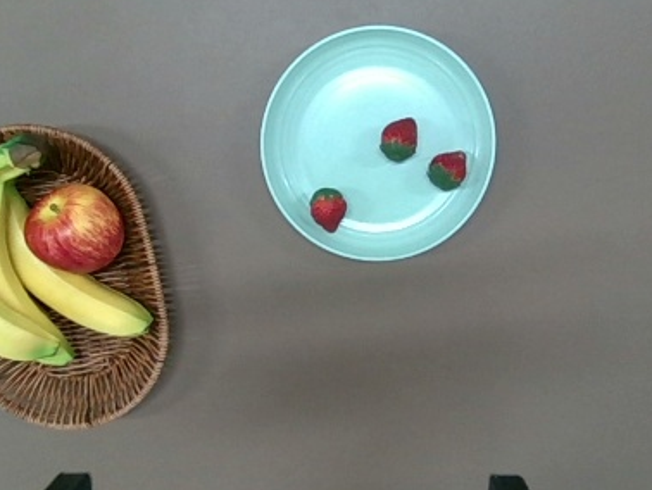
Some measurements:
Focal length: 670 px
Input: What depth would a depth sensor at the camera report for point <237, 380> in centimeters?
Output: 63.8
Input: Estimate the true distance between point <411, 401> and point <190, 423>. In centimeters, please.
Output: 21.4
Input: How far off is point <456, 389> from whoever took this picture in centimeters?
Output: 62.6
Input: Camera distance of point <411, 401> in centimeters?
Output: 63.1
Input: Where along the depth axis is point <30, 304>, counting from the camera in centimeters?
Output: 58.3
